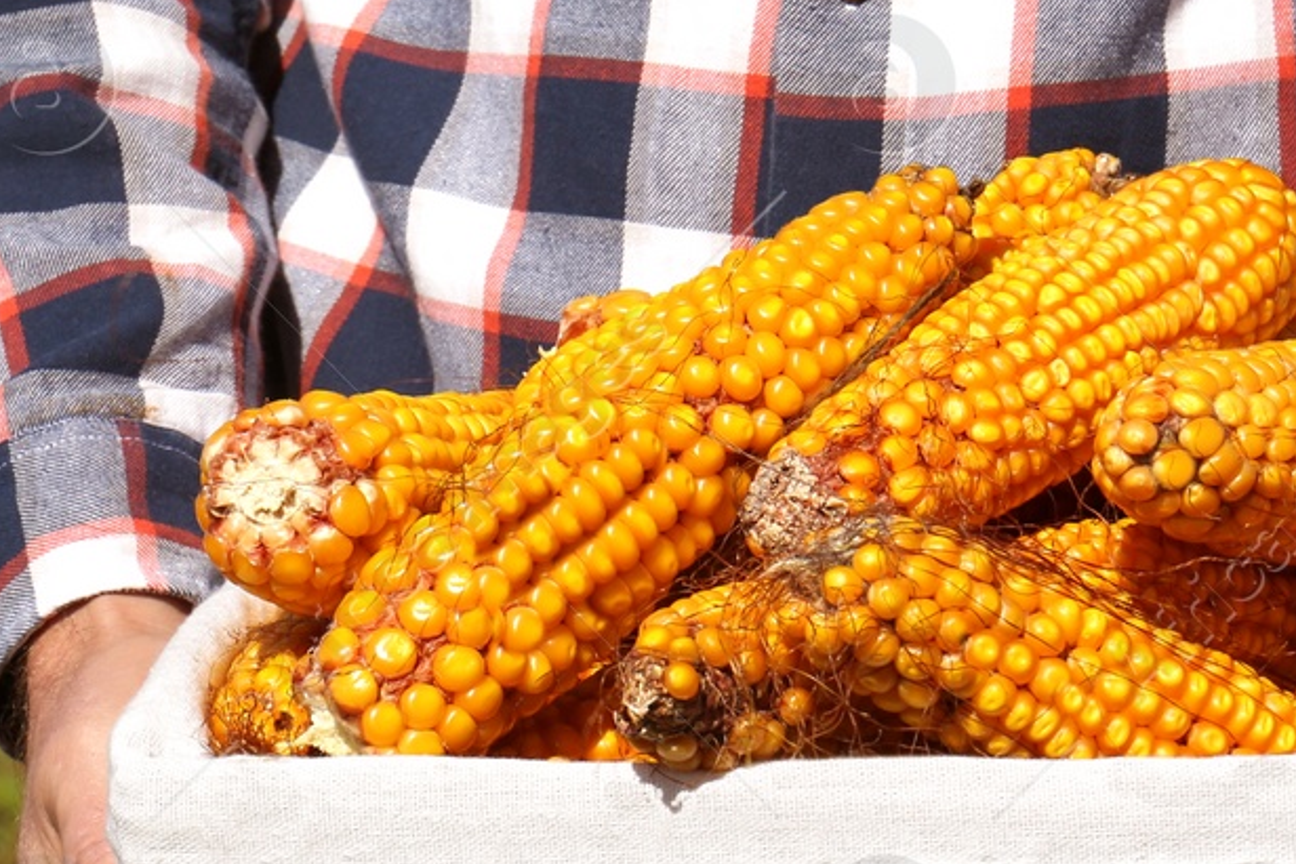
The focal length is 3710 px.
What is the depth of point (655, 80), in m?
1.019
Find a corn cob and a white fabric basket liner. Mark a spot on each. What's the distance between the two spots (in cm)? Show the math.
Corn cob: at (619, 476), depth ≈ 83.4 cm
White fabric basket liner: at (903, 829), depth ≈ 79.5 cm
Offset in the image plane ≈ 9.6 cm
Depth offset = 83.4 - 79.5 = 3.9 cm
Distance = sqrt(offset in the image plane^2 + depth offset^2) = sqrt(9.6^2 + 3.9^2) = 10.4 cm
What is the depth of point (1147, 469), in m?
0.850
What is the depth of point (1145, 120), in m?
1.011
